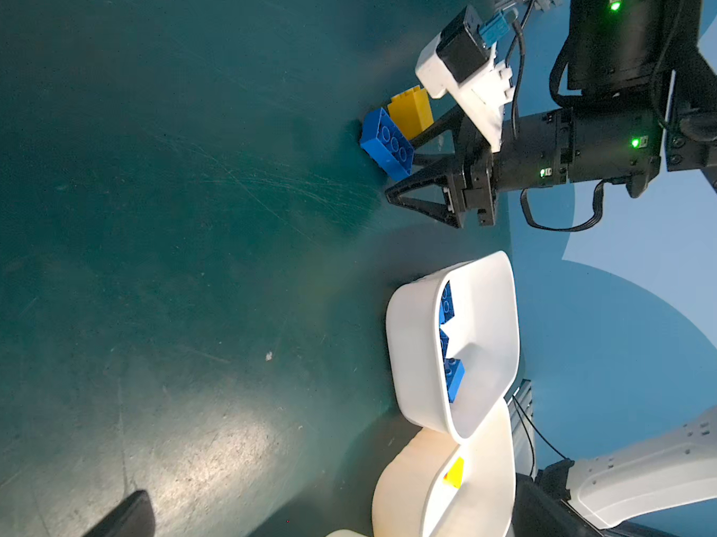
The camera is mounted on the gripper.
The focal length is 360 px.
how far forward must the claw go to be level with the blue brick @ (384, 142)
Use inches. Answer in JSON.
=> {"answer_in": 11.7}
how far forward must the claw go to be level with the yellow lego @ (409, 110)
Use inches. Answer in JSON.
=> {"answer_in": 13.3}
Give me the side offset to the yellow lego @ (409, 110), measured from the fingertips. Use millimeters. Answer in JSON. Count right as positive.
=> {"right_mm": 81}
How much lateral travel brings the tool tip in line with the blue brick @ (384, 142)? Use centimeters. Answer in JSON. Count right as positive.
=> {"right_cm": 5.2}
